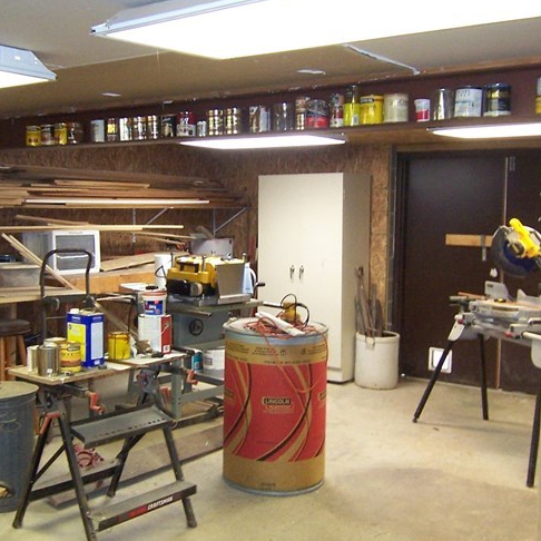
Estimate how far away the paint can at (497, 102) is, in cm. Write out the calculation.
Edge pixels: (497, 82), (497, 117)
Physical span: about 14.7 cm
Apparent span = 117 - 82 = 35 px
Focal length: about 760 px
Distance = focal length * physical span / apparent span = 760 * 14.7 / 35 = 319.2 cm
